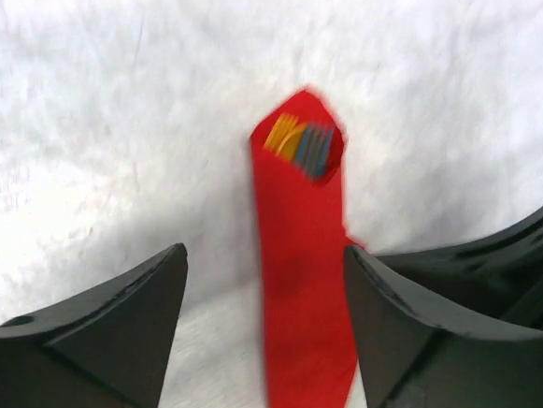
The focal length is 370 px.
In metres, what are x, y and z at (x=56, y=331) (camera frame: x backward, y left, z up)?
(-0.066, 0.039, -0.023)

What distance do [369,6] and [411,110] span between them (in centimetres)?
8.1

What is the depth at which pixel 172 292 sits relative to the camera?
0.429 ft

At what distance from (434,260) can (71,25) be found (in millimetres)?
231

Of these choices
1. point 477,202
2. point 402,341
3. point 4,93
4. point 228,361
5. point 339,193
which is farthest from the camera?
point 477,202

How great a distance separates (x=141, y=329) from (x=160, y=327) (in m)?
0.016

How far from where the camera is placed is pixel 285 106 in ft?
0.759

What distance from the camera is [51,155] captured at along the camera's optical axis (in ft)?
0.613

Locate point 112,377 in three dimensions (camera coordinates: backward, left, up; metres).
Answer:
(-0.085, 0.037, -0.040)

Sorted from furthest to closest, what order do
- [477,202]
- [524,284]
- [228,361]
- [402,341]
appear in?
[477,202]
[228,361]
[524,284]
[402,341]

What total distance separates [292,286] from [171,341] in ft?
0.339

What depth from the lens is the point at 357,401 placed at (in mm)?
246

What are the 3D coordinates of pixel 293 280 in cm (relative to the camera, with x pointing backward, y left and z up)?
(-22.3, -1.4, -4.6)

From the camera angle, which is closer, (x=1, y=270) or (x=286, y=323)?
(x=1, y=270)

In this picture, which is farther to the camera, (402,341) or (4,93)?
(4,93)

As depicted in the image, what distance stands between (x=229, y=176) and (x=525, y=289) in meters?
0.160

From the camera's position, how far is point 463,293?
18.6 centimetres

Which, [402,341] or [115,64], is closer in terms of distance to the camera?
[402,341]

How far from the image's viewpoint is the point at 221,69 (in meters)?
0.221

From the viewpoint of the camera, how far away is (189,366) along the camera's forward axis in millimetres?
207

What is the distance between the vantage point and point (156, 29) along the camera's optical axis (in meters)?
0.208

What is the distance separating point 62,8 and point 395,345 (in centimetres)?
22.0

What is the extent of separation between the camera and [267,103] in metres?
0.231
